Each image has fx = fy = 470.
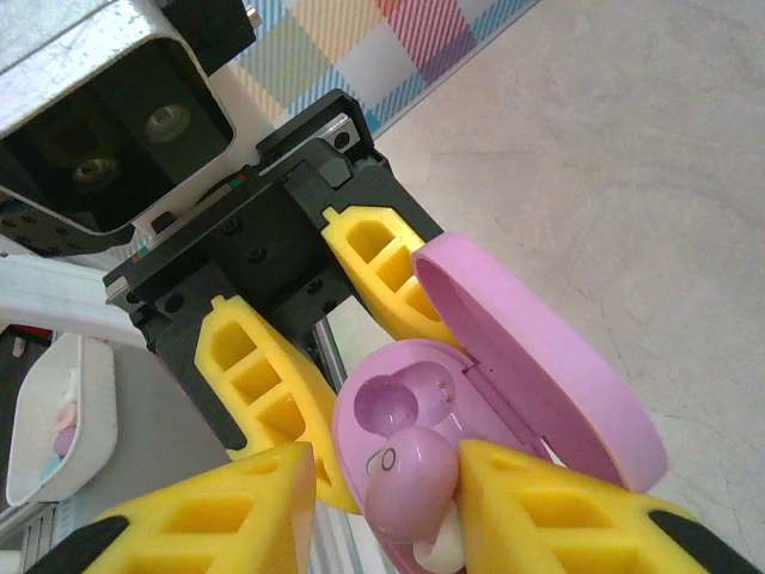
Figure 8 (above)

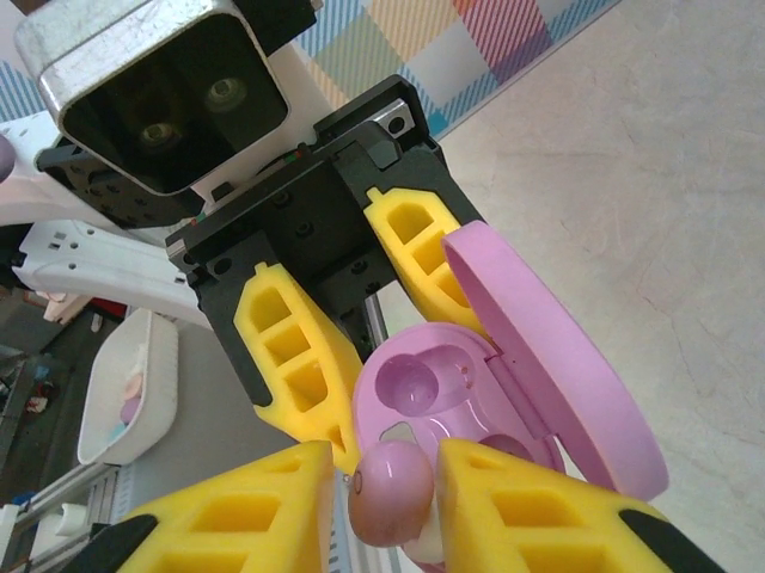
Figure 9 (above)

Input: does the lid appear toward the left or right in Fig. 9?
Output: right
